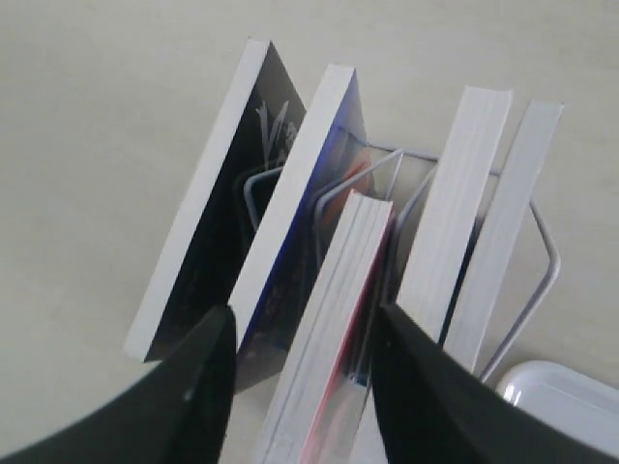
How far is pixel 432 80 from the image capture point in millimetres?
404

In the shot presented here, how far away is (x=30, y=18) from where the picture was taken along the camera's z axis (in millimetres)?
534

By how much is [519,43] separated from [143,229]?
36.0cm

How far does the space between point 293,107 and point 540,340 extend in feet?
0.80

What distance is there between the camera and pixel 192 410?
0.08 m

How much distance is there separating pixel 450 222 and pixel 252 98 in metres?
0.10

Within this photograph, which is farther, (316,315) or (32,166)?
(32,166)

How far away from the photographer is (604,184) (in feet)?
1.16

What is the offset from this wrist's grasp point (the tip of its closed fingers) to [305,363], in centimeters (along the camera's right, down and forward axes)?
(0.0, 2.1, 4.6)

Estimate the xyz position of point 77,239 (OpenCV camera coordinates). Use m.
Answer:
(-0.216, 0.026, 0.452)

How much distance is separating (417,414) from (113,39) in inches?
20.27

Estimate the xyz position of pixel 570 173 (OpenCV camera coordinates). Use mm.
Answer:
(197, -29, 361)

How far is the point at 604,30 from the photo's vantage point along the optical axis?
38.0 centimetres

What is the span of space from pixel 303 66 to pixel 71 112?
9.61 inches

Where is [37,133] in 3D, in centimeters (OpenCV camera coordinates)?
(-27.7, -8.0, 49.3)

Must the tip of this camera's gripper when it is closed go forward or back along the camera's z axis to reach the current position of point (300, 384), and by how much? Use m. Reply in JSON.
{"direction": "forward", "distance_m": 0.045}

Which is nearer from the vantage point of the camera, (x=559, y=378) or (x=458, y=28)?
(x=559, y=378)

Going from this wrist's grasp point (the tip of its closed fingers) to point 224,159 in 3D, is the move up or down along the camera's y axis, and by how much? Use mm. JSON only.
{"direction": "up", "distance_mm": 53}

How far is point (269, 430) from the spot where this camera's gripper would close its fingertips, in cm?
6.3

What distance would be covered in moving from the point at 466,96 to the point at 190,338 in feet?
0.43

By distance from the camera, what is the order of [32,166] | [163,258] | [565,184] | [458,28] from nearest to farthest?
1. [163,258]
2. [565,184]
3. [458,28]
4. [32,166]

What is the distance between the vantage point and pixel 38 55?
518 mm

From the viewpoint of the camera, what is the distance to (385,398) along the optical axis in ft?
0.35

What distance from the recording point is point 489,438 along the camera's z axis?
0.217 ft

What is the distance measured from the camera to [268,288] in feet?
0.60

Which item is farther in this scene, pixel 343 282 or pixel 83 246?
pixel 83 246

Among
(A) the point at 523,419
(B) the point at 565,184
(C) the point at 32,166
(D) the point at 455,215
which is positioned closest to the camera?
(A) the point at 523,419
